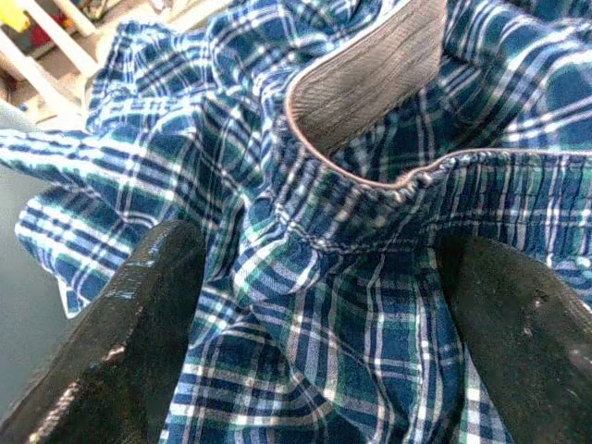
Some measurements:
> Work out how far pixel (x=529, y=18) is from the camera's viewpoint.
Close to 113 millimetres.
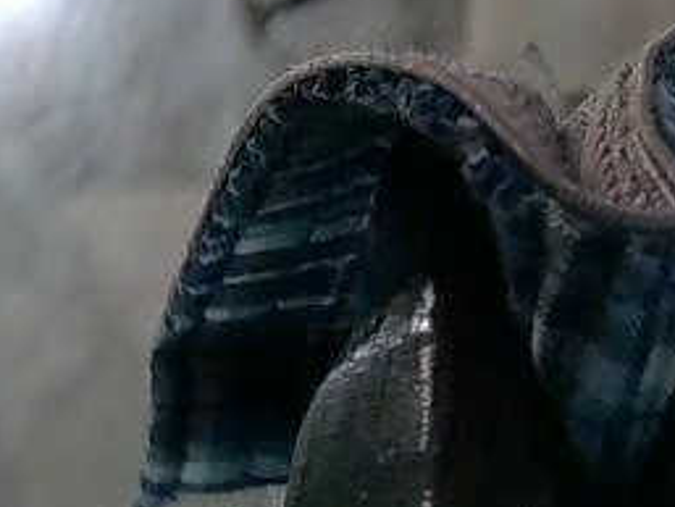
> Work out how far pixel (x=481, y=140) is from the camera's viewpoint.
Close to 67 millimetres.
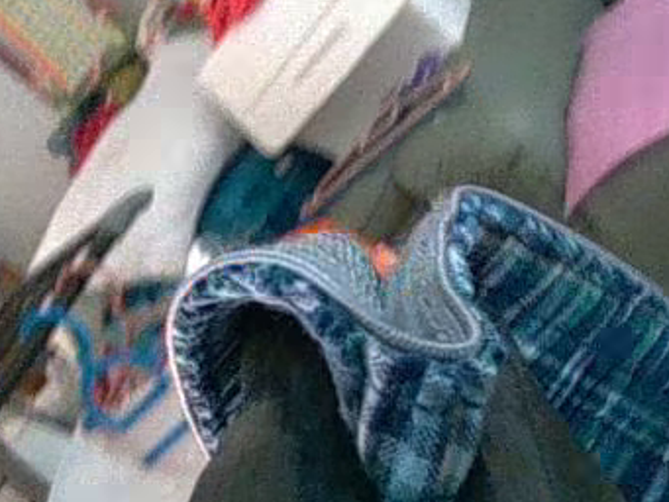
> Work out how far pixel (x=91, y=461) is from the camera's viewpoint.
Close to 791 millimetres.
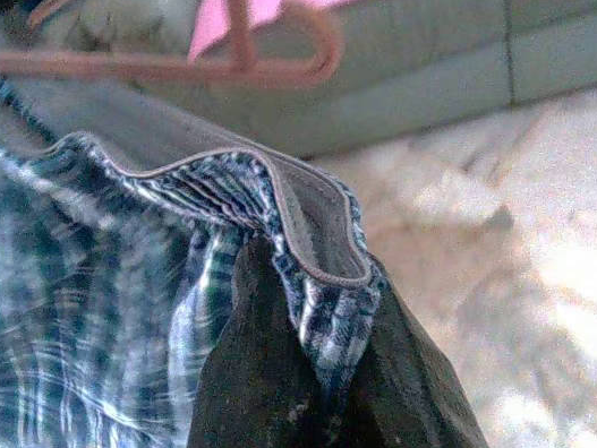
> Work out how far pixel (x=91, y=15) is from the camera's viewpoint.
Close to 925 millimetres.
